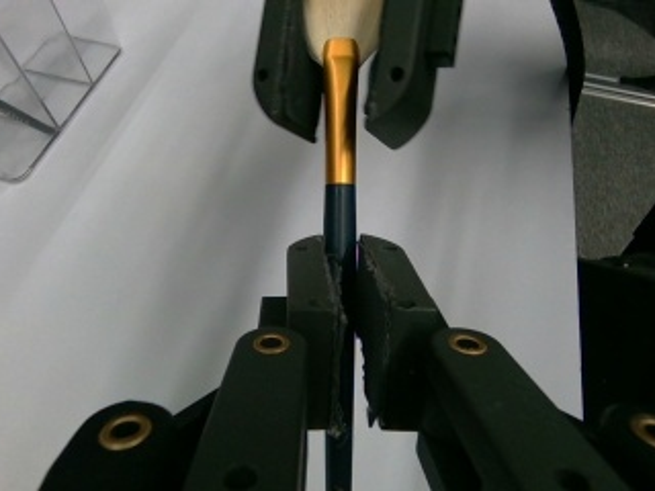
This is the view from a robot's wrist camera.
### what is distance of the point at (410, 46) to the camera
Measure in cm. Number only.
9.1

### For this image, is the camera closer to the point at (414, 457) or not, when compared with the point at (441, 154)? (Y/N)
Y

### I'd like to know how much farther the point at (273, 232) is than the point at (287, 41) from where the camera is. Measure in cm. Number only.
14.1

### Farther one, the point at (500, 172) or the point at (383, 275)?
point at (500, 172)

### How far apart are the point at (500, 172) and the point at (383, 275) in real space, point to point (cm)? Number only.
21.5

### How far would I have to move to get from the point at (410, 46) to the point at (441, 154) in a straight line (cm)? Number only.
18.8

